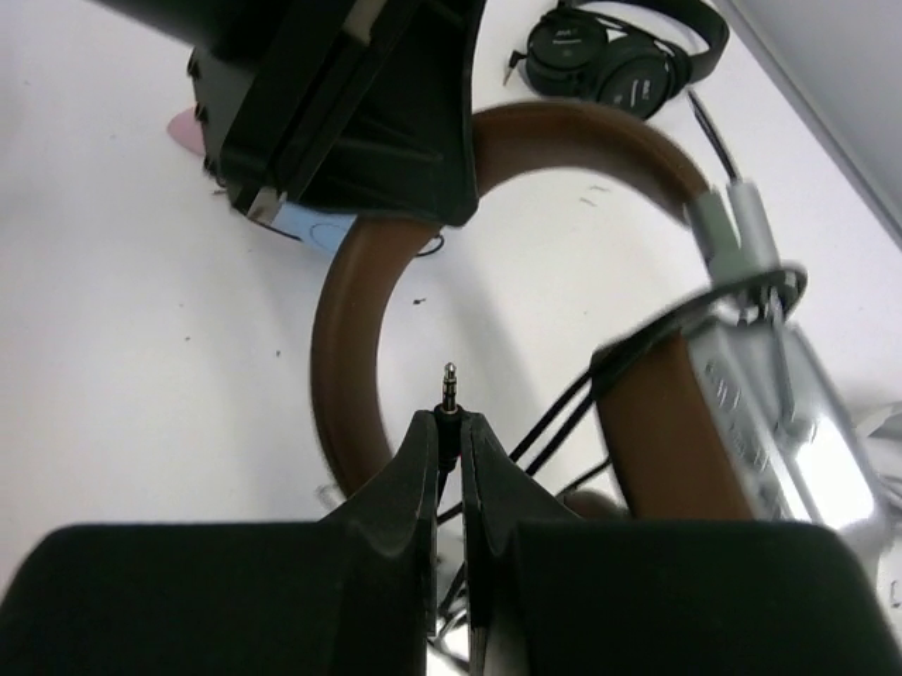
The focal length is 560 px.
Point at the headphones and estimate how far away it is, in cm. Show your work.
Location: (634, 71)
Edges: (510, 59), (718, 59)
Size in the image = 718 - 510 = 208 px
Actual size ≈ 17.0 cm
Depth = focal length × actual size / size in the image = 560 × 17.0 / 208 = 45.8 cm
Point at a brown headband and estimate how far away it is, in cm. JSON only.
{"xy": [524, 137], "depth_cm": 17.5}
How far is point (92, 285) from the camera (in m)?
0.382
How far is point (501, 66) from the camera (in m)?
0.481
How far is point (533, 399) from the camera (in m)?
0.384
